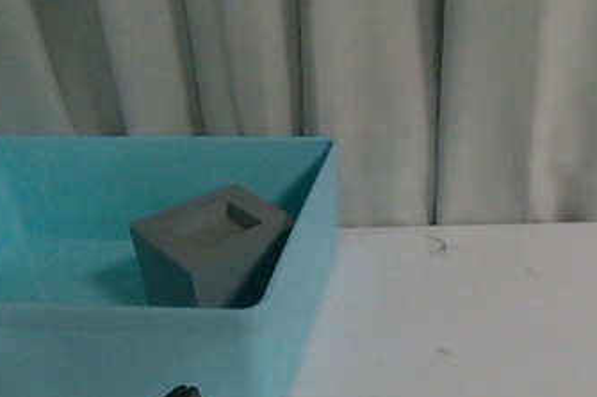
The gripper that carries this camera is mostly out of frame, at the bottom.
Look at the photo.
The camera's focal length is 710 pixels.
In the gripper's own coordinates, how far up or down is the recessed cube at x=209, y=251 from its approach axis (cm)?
Down: 17.9cm.

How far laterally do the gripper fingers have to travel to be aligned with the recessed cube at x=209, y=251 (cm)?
Left: 13.8cm.

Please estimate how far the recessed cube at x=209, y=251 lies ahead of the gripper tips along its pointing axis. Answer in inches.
12.9in.

